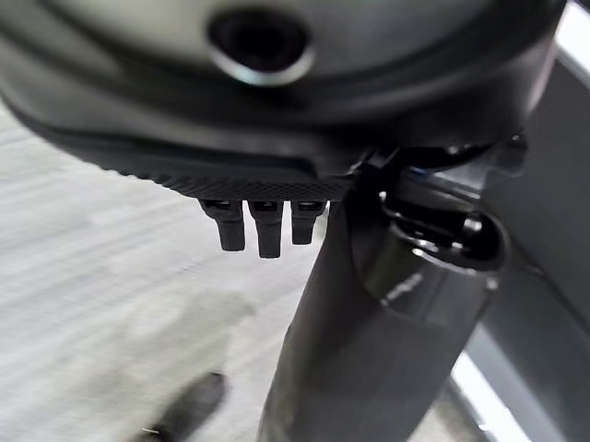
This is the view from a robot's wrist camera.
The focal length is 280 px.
How far is the point at (474, 133) from the point at (238, 215)?
a) 0.114 metres
b) 0.180 metres
a) 0.114 metres

Which is closer to the camera if you compare the point at (176, 371) and the point at (238, 215)?
a) the point at (176, 371)
b) the point at (238, 215)
b) the point at (238, 215)

Can you tell how far the point at (474, 133) is from the camera?
a) 0.056 metres
b) 0.029 metres
a) 0.056 metres

